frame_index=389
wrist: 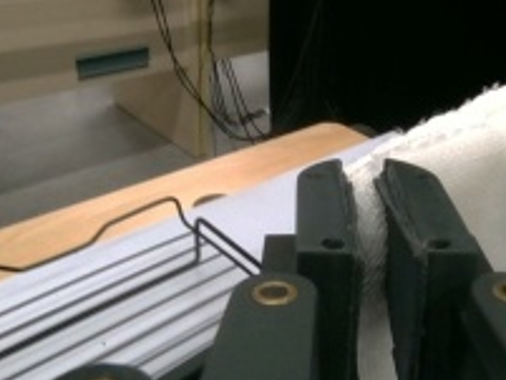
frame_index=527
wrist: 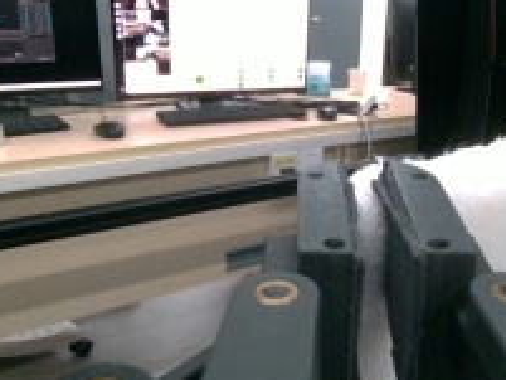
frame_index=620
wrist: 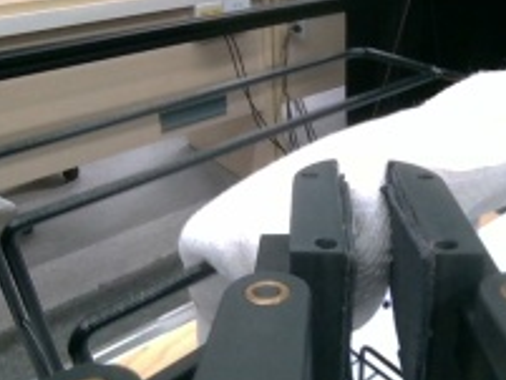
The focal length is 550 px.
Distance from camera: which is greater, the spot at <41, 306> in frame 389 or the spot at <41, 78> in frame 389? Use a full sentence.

When the spot at <41, 306> in frame 389 and the spot at <41, 78> in frame 389 are compared by camera distance, the farther is the spot at <41, 78> in frame 389.

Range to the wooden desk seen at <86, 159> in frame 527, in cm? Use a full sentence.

The distance from the camera to the wooden desk seen at <86, 159> in frame 527 is 122.8 centimeters.

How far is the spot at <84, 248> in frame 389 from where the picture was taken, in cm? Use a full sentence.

Measured from the camera, the spot at <84, 248> in frame 389 is 47.7 centimeters away.

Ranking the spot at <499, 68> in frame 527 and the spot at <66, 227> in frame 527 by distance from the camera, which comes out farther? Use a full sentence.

Looking at the spot at <499, 68> in frame 527 and the spot at <66, 227> in frame 527, the one further back is the spot at <499, 68> in frame 527.

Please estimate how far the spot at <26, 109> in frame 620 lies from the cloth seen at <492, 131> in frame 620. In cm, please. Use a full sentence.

The spot at <26, 109> in frame 620 and the cloth seen at <492, 131> in frame 620 sit about 130.7 centimeters from each other.

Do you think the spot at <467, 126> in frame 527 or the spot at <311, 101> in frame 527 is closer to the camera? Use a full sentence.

Between the spot at <467, 126> in frame 527 and the spot at <311, 101> in frame 527, the lens is nearest to the spot at <467, 126> in frame 527.

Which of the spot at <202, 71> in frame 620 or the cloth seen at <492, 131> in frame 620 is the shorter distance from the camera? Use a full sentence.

Out of the spot at <202, 71> in frame 620 and the cloth seen at <492, 131> in frame 620, closest to the camera is the cloth seen at <492, 131> in frame 620.

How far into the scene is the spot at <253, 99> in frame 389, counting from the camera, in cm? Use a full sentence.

From where the picture was taken, the spot at <253, 99> in frame 389 is about 195.3 centimeters away.

